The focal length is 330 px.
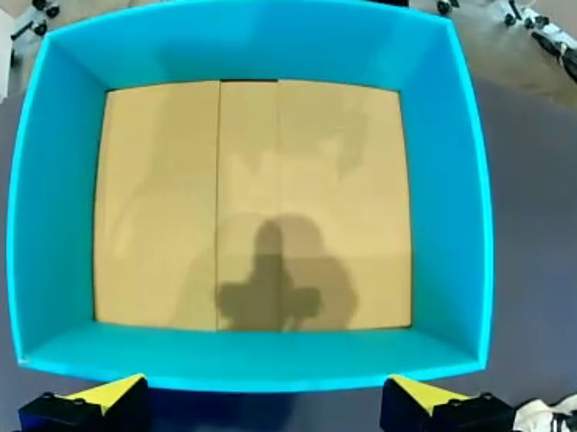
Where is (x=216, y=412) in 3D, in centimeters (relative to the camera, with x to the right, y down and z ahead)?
(-7.8, 21.7, 31.3)

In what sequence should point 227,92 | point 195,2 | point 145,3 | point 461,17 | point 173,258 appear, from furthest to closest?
point 461,17, point 145,3, point 227,92, point 173,258, point 195,2

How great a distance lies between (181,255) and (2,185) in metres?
0.295

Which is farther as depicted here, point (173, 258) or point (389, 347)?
point (173, 258)

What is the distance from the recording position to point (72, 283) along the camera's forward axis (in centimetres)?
27.6

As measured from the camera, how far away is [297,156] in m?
0.350

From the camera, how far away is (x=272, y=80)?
360 mm

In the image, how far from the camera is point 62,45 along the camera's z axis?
240 millimetres

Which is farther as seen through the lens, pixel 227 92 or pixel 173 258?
pixel 227 92

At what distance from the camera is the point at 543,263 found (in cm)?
36.5

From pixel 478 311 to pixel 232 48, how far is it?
12.69 inches

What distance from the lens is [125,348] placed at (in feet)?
0.783

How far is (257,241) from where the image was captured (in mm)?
336

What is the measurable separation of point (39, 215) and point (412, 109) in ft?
1.274

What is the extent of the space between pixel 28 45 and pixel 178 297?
6.103 feet

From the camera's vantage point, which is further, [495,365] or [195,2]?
[495,365]

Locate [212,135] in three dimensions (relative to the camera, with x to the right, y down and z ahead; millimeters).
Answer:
(-82, -89, 347)

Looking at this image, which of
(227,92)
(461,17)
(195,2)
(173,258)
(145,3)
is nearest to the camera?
(195,2)

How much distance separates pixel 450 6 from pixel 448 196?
1.582m

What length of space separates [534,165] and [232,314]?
18.18 inches

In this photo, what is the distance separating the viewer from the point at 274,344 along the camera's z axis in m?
0.279

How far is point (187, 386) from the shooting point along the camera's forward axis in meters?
0.188

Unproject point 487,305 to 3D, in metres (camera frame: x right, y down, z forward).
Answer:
(0.151, 0.062, 0.208)
